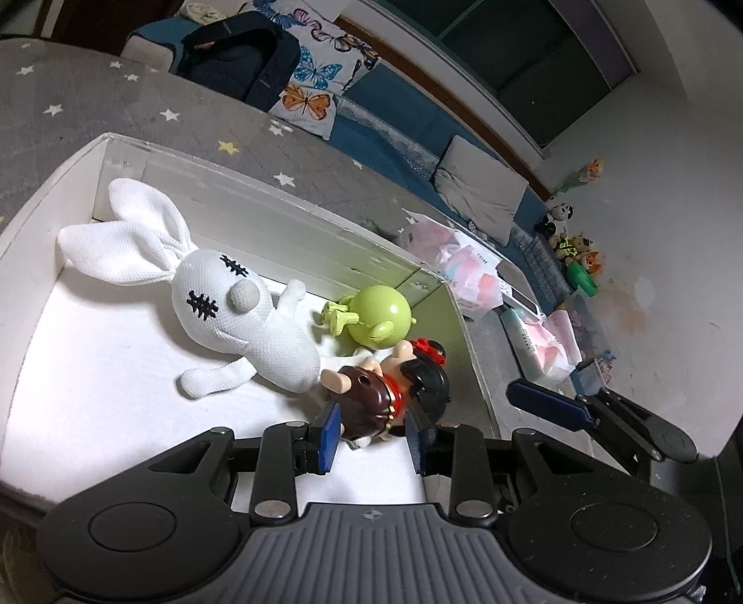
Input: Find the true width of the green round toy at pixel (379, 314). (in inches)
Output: 2.5
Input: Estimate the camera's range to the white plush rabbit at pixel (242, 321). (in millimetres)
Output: 172
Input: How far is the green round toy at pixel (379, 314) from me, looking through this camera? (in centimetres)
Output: 24.8
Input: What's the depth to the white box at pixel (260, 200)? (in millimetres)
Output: 201
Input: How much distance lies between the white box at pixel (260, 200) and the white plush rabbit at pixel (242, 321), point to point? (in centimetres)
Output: 8.3
